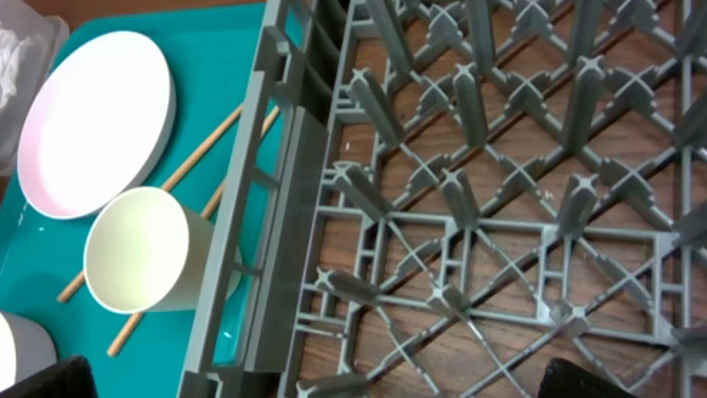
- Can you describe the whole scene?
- A grey plastic rack with rows of upright prongs stands on a brown wood-grain surface. Beside it is a teal tray holding a pale plate, cups and a pair of wooden sticks that look like chopsticks. Dark gripper tips show at the bottom edge, and part of a translucent container is at the upper left.
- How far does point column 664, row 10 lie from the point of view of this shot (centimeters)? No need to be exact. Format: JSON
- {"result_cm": 29}
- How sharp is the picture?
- Slightly soft, but objects are clear
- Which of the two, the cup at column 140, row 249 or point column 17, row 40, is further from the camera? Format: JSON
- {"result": "point column 17, row 40"}
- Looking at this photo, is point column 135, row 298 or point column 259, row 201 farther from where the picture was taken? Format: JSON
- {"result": "point column 259, row 201"}
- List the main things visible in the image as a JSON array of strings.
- ["grey plastic rack", "teal tray", "pale plate", "cups", "wooden sticks", "translucent container", "wood-grain surface", "dark gripper tips"]
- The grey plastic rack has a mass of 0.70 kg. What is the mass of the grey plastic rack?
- 0.70 kg
